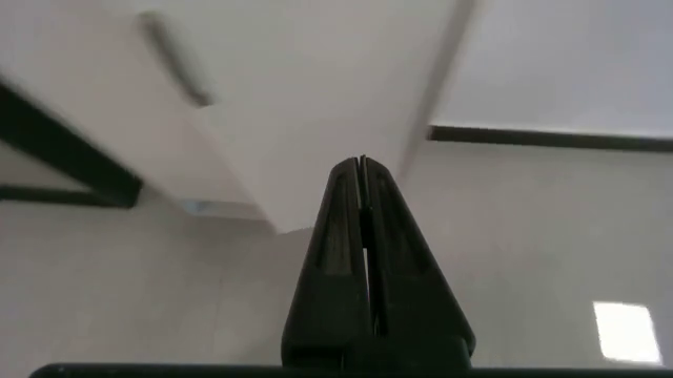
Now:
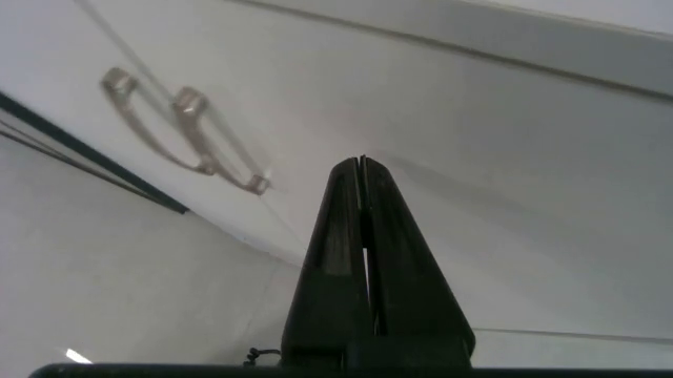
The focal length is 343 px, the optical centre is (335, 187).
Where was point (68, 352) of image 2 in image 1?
hidden
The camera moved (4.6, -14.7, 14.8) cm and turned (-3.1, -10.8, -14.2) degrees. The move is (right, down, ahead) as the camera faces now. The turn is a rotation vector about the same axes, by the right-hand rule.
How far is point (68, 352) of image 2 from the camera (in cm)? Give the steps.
Same point in image 1: hidden, so can't triangulate
Depth ≈ 75.3 cm
